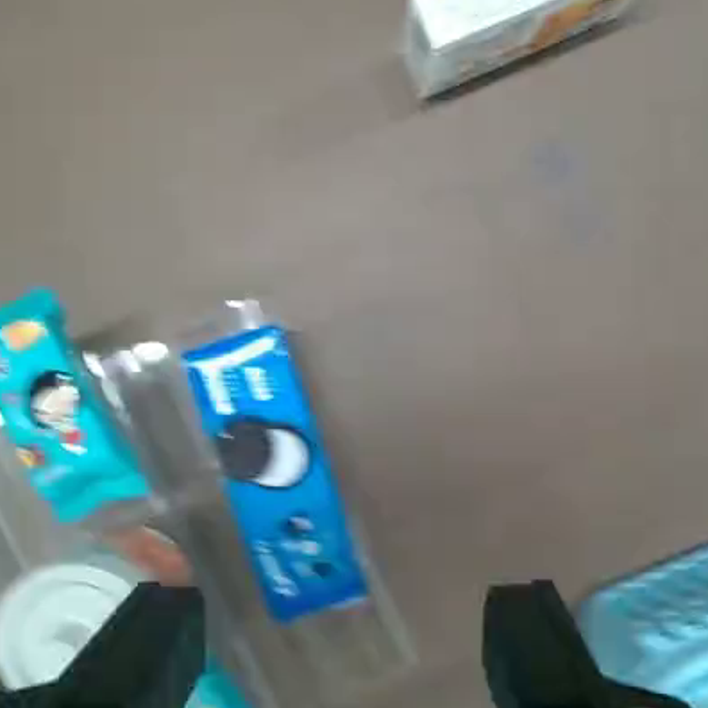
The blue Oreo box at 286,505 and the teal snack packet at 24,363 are 6.5 inches apart.
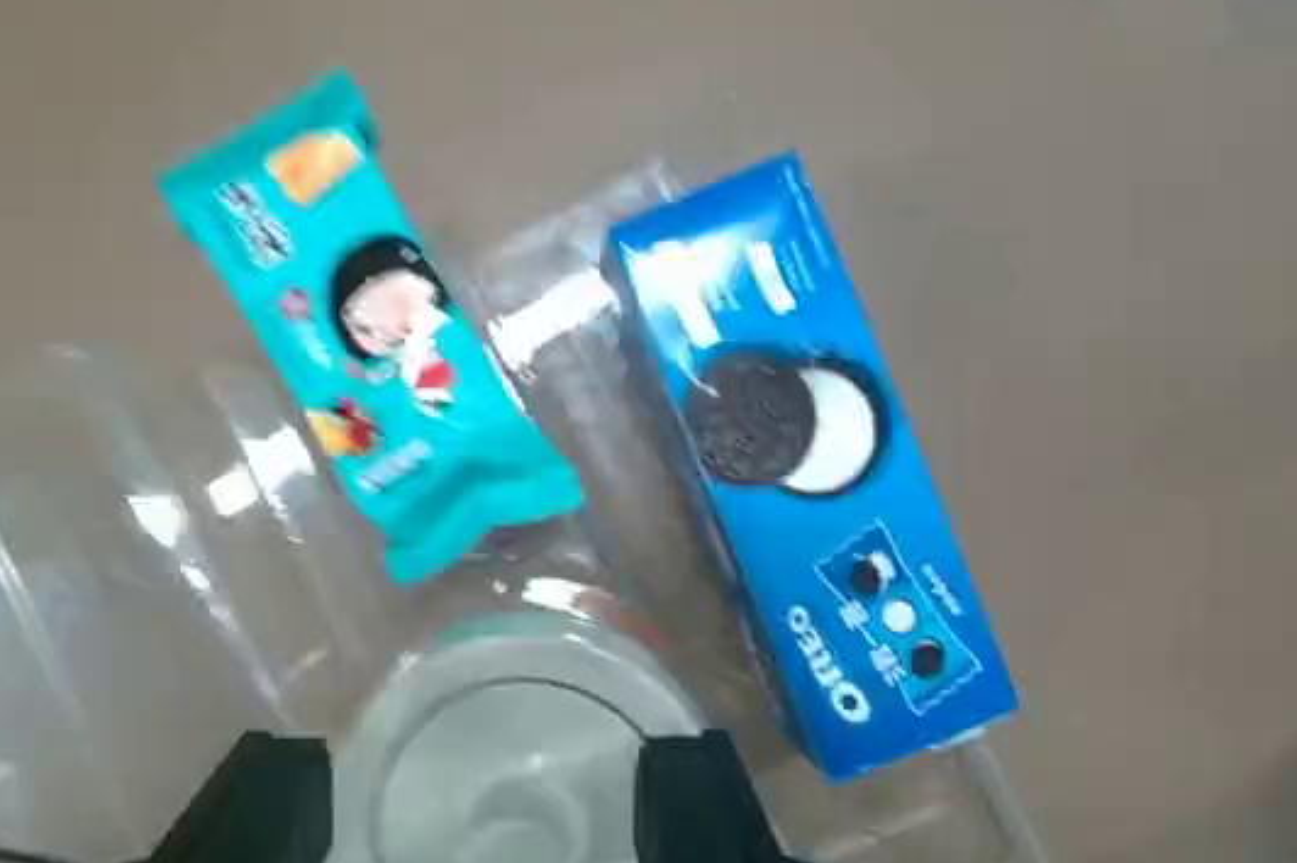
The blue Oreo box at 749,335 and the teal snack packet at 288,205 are 5.1 inches apart.
